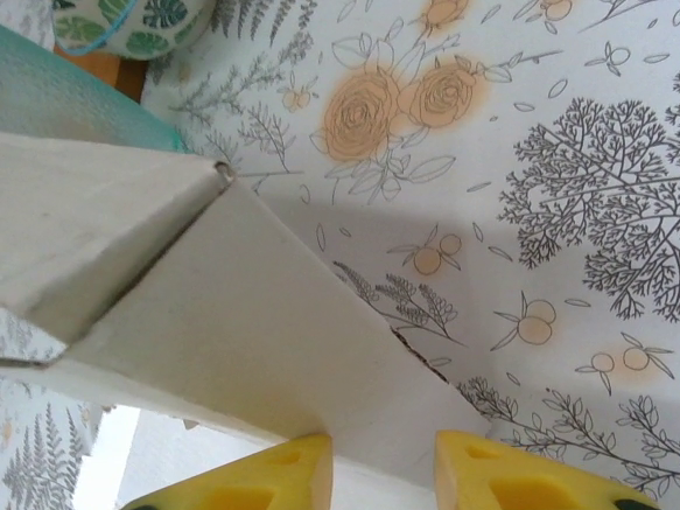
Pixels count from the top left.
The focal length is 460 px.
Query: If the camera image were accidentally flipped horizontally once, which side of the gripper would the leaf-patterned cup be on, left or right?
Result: Right.
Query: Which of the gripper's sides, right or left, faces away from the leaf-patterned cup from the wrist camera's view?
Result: Right.
